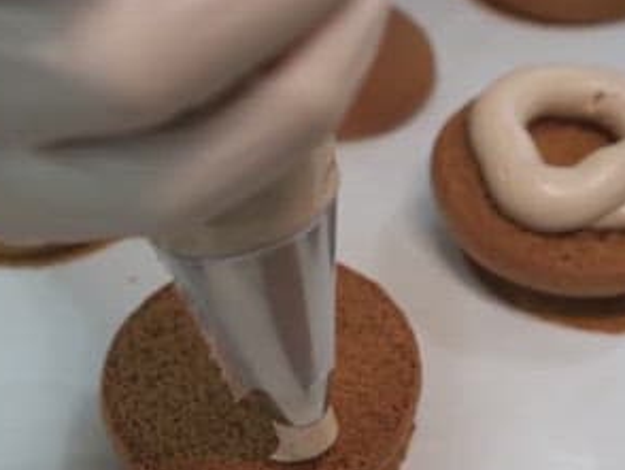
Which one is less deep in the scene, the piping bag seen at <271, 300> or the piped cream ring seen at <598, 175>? the piping bag
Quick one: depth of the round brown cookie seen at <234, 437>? Looks like 46.8 cm.
